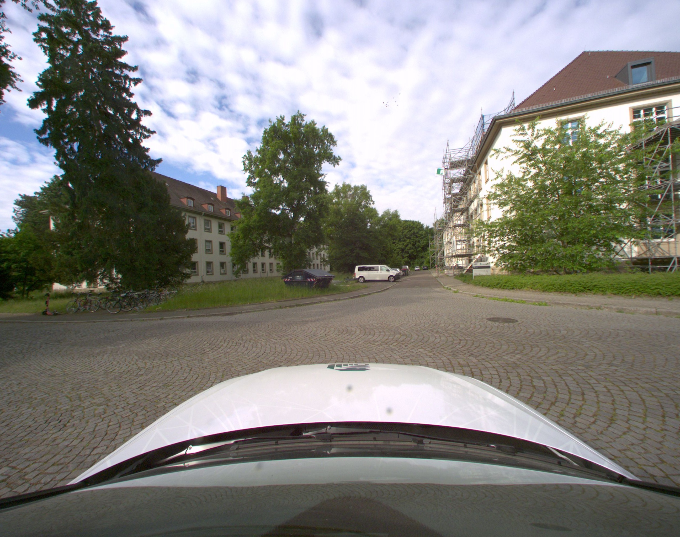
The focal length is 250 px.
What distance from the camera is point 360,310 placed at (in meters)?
9.22

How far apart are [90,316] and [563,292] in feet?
72.1

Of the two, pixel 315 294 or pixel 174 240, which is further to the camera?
pixel 174 240

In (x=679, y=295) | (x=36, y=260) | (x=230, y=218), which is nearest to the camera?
(x=679, y=295)

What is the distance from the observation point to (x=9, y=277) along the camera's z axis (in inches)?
895

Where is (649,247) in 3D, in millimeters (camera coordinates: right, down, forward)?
(16865, -1055, 14069)

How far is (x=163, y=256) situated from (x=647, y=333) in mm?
29948

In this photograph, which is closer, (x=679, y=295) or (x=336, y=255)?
(x=679, y=295)

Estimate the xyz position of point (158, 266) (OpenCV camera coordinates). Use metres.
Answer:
(-17.47, -0.03, 23.84)

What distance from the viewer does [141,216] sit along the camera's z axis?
792 inches

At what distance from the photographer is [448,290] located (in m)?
15.6

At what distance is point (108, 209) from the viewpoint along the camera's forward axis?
63.1ft

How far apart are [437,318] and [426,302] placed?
3.45m

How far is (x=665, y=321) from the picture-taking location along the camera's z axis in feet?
19.9

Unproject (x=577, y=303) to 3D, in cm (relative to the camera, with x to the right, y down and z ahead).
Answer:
(796, 124, 869)

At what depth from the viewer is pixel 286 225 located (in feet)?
108

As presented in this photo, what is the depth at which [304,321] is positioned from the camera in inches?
303

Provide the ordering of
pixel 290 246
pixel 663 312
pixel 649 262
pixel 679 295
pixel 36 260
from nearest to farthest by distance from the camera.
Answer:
pixel 663 312 < pixel 679 295 < pixel 649 262 < pixel 36 260 < pixel 290 246

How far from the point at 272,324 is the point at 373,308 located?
12.6 feet

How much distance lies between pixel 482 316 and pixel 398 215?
51219mm

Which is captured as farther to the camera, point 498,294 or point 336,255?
point 336,255

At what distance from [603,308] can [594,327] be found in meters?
3.95

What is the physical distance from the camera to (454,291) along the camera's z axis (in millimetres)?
15032
